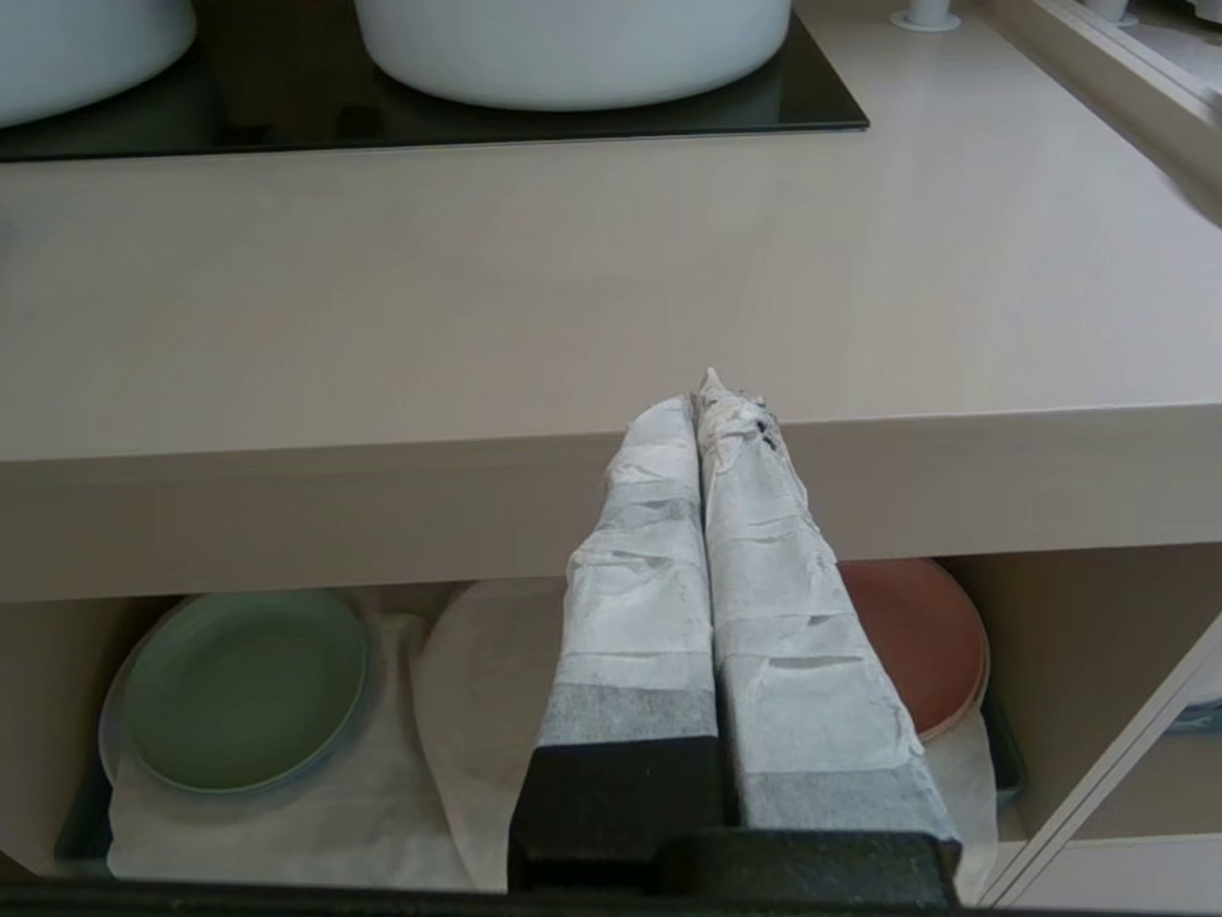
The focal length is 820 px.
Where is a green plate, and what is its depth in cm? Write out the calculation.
Location: (248, 670)
Opposite edges: (125, 696), (362, 688)
Span in the image = √((362 - 125)² + (696 - 688)²) = 237 px
Actual span ≈ 19.4 cm
Distance = focal length · actual span / span in the image = 820 · 19.4 / 237 = 67.1 cm
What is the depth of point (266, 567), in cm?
35.1
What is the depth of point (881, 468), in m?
0.325
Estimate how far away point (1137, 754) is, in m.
0.547
